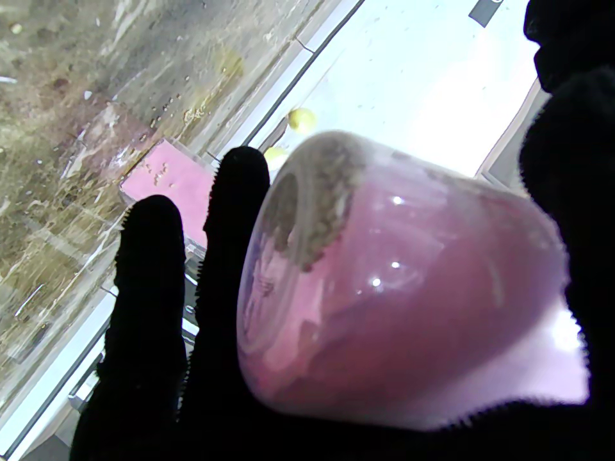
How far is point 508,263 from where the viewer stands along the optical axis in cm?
7.1

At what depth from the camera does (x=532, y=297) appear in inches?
2.77

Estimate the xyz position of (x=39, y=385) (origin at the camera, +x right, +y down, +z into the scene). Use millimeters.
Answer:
(-334, 194, 438)

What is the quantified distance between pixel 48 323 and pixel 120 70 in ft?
0.89

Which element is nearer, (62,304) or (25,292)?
(25,292)

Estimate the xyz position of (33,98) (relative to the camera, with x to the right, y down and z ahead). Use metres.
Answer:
(-0.099, -0.048, 0.127)

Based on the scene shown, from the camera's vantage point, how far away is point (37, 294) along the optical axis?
0.823ft

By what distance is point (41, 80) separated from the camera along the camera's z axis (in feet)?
0.41

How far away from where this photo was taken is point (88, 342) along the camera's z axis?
462mm

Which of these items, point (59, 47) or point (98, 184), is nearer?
point (59, 47)

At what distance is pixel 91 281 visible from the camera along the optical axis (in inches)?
14.17

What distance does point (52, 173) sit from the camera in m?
0.17

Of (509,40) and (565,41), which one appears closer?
(565,41)

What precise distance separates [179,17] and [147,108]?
5.7 centimetres

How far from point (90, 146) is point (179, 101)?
0.276ft

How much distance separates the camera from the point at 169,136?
274mm

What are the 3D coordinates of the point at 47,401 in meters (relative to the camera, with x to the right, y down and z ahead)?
(-0.329, 0.217, 0.445)

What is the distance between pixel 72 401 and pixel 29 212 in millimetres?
408

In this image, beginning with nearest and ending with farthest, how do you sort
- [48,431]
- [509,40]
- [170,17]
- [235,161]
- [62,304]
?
[235,161] < [170,17] < [62,304] < [48,431] < [509,40]

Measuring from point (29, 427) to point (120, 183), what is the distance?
0.40 metres

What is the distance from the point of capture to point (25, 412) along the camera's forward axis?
1.423 ft

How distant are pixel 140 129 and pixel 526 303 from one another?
0.23 metres

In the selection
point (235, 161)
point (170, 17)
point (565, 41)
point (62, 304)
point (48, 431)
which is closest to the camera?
point (235, 161)
